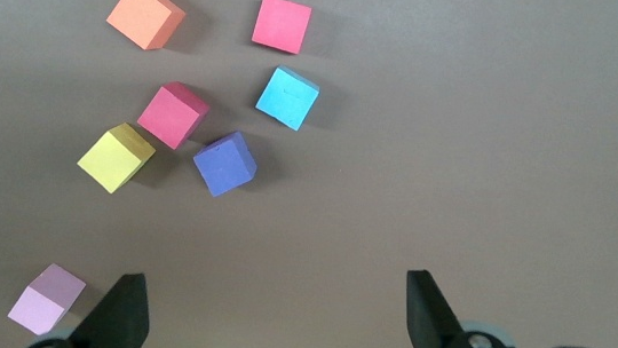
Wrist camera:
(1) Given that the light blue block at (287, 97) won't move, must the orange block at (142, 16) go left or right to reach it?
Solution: Right
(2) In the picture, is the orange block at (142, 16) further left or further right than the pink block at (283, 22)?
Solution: Left
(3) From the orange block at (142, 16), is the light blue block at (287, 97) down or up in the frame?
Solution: Down
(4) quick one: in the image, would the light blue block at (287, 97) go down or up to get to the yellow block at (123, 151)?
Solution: Down
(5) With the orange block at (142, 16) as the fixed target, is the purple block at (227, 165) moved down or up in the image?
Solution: Up
